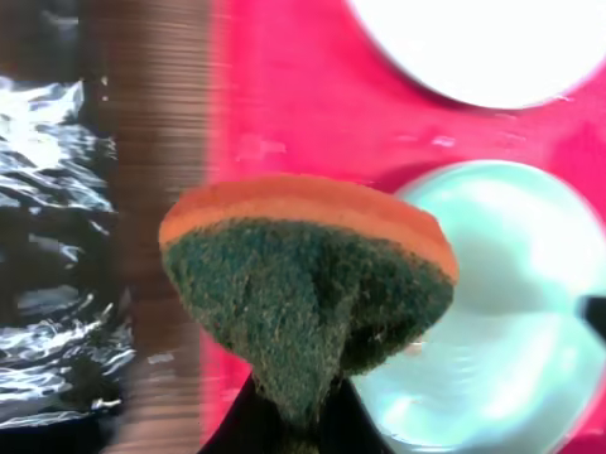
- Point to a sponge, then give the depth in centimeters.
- (307, 284), 7.1 cm
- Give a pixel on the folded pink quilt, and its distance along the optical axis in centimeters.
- I'd need a view that shows the folded pink quilt, and this one doesn't.
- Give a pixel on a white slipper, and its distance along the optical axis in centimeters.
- This image doesn't seem to have a white slipper in it.
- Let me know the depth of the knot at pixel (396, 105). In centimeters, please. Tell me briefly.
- This photo doesn't show any knot.
